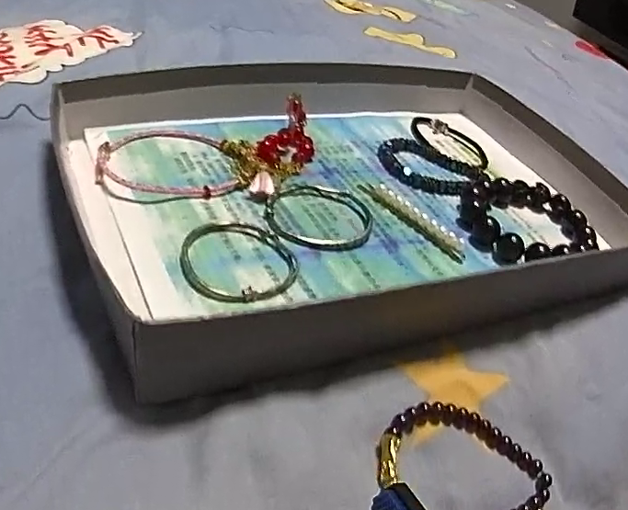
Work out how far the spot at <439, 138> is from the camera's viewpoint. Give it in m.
Approximately 0.370 m.

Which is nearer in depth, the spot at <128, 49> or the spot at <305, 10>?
It looks like the spot at <128, 49> is nearer.

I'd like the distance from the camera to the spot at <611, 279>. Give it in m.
Roughly 0.263 m.

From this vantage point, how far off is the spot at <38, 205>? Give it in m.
About 0.226 m.

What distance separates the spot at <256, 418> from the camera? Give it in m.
It's 0.170 m away.

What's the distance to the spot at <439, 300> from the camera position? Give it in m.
Somewhere near 0.194 m.

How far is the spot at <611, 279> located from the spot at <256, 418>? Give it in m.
Around 0.201 m.

